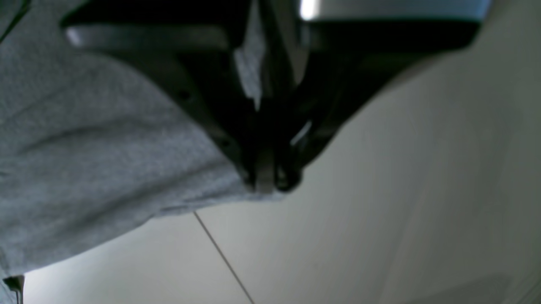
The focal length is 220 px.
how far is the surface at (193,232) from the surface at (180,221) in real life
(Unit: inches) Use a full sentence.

Going straight from the surface at (180,221) to the surface at (193,232) covers 0.7 inches.

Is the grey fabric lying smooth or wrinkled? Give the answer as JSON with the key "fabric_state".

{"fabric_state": "wrinkled"}

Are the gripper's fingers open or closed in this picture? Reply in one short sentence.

The gripper's fingers look closed, with their tips together.

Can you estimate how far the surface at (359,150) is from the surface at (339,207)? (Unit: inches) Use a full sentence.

The surface at (339,207) and the surface at (359,150) are 2.3 inches apart.

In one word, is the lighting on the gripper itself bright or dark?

Dark

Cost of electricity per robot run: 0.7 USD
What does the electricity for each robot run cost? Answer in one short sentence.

The electricity for each robot run costs 0.7 USD.

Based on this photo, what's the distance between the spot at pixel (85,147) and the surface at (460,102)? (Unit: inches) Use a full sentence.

Taking depth into account, the spot at pixel (85,147) and the surface at (460,102) are 11.5 inches apart.

